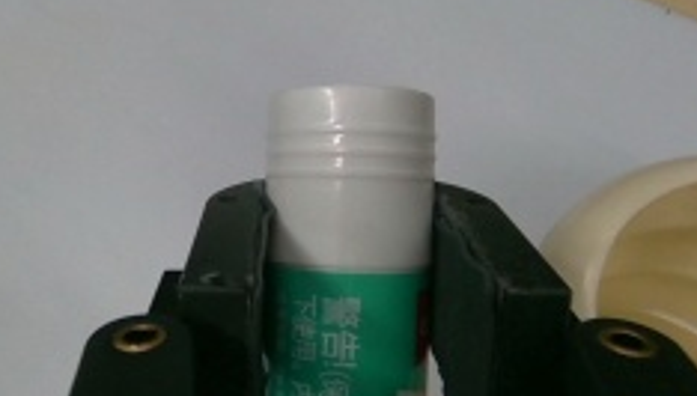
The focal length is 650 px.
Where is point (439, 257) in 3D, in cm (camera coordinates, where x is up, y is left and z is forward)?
(-0.8, -1.1, 8.6)

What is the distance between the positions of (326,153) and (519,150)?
0.212 m

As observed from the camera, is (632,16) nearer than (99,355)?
No

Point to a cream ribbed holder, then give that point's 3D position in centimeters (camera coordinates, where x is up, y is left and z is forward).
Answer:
(677, 275), at (-2.2, -9.4, 19.8)

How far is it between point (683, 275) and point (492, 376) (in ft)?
0.495

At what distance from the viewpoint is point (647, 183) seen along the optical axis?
0.160 m

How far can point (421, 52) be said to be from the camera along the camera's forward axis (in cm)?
30.9

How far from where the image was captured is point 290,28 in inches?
12.66

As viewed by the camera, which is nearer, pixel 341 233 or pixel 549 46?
pixel 341 233

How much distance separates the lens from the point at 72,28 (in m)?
0.334

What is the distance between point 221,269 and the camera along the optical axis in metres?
0.070

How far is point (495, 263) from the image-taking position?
2.92 inches

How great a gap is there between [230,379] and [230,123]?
0.237 meters

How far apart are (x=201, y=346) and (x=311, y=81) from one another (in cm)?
24.7

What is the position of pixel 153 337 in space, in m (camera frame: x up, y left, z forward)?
(-0.014, 0.020, 0.065)

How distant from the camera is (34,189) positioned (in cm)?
28.4

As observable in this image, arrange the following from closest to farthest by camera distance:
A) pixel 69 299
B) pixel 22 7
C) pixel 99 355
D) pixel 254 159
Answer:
pixel 99 355 < pixel 69 299 < pixel 254 159 < pixel 22 7

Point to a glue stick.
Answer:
(349, 215)

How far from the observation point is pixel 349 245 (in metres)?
0.080
